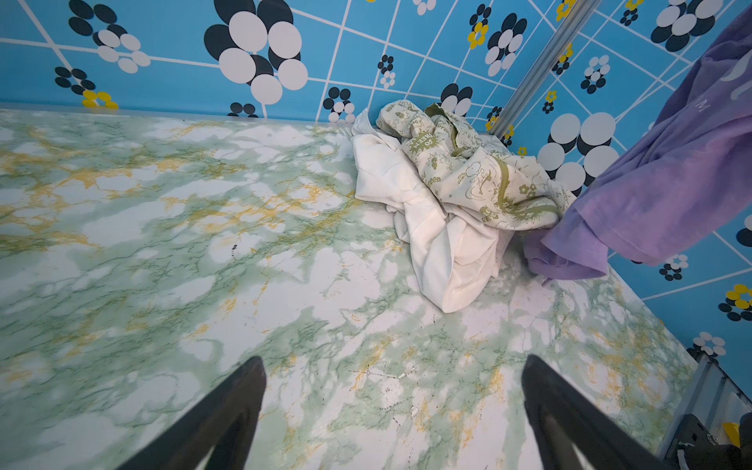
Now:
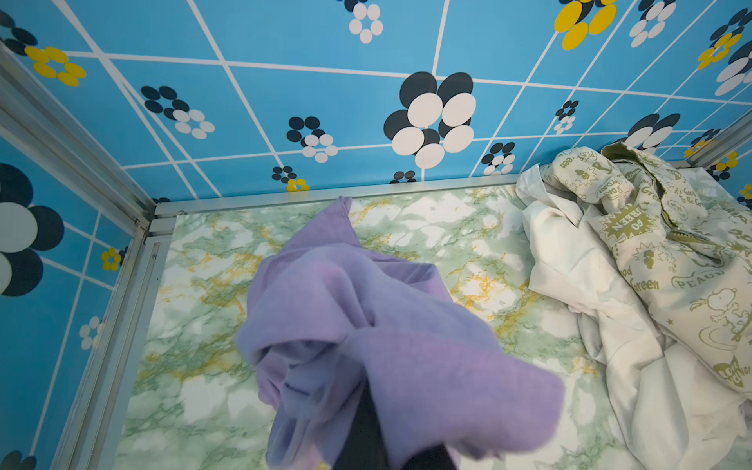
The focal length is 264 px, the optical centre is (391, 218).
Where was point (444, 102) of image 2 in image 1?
[267, 28]
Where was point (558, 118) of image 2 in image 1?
[381, 71]
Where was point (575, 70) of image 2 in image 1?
[382, 25]
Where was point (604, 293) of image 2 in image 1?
[408, 190]
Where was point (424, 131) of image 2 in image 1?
[254, 56]
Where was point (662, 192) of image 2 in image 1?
[456, 133]
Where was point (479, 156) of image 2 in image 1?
[320, 99]
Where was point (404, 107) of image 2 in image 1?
[224, 22]
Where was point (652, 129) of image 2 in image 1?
[457, 99]
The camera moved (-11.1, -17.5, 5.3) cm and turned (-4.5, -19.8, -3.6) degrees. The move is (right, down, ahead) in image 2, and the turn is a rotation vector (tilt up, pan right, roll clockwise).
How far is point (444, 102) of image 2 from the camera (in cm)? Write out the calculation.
In image 1: (267, 28)
Lens distortion: small, but non-square pixels can throw off triangulation
Estimated depth ~ 40.0 cm
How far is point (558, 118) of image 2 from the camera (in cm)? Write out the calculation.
In image 1: (381, 71)
Lens distortion: small, but non-square pixels can throw off triangulation
Estimated depth ~ 47.5 cm
